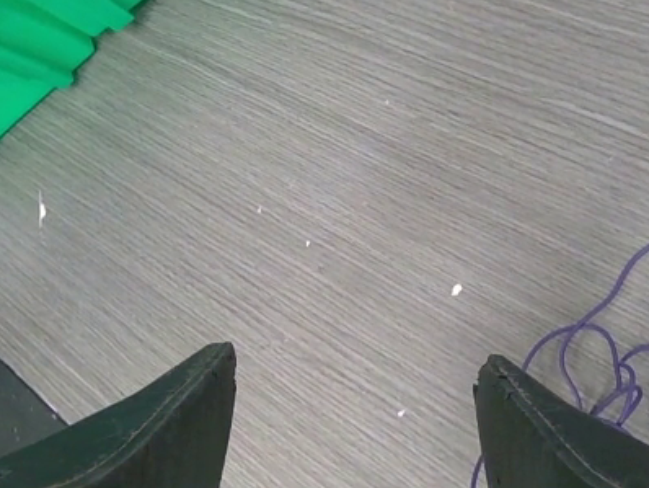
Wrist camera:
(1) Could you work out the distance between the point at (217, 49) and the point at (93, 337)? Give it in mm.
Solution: 181 mm.
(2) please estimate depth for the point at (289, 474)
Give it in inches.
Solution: 12.2 in.
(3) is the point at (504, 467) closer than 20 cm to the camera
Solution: Yes.
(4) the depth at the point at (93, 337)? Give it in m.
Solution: 0.384 m.
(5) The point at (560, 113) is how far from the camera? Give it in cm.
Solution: 26.7 cm.
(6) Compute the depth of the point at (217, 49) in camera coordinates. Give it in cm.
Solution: 36.0 cm.
